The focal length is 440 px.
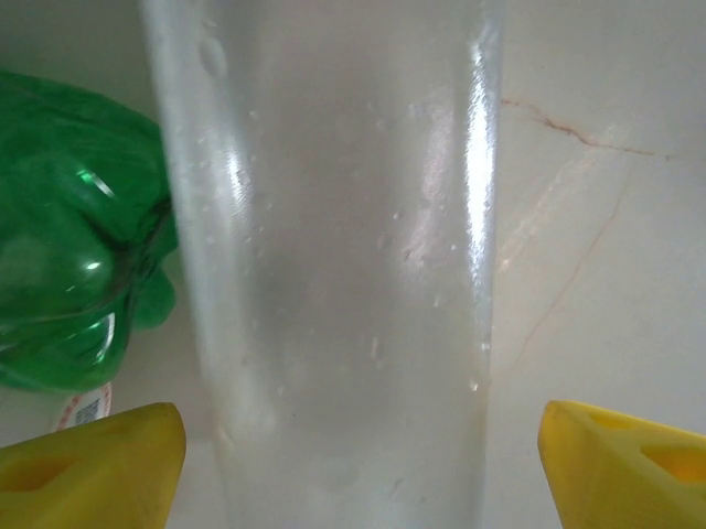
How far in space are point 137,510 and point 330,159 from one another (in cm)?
8.8

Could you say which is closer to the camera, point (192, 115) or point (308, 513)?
point (192, 115)

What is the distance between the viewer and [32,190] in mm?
69

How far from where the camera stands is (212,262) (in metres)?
0.122

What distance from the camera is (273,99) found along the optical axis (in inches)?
4.34

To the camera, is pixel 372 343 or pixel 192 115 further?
pixel 372 343

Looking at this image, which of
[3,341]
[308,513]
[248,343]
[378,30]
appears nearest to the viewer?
[3,341]

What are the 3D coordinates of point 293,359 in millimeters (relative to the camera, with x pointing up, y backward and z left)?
(-29, -132, 18)

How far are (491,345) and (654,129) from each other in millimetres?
74

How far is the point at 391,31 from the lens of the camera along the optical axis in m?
0.107

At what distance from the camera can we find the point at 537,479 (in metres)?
0.149

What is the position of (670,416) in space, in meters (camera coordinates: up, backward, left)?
(-0.050, -0.141, -0.104)

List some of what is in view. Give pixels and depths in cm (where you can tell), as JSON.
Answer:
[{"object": "counter", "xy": [600, 222], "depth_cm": 12.2}, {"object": "clear bottle", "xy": [341, 243]}]

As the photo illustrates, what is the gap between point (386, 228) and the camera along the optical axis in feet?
0.398

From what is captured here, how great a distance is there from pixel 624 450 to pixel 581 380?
7.5 centimetres

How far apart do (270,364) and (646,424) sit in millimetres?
95

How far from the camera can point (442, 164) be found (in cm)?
11.8

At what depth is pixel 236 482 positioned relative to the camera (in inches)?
5.82
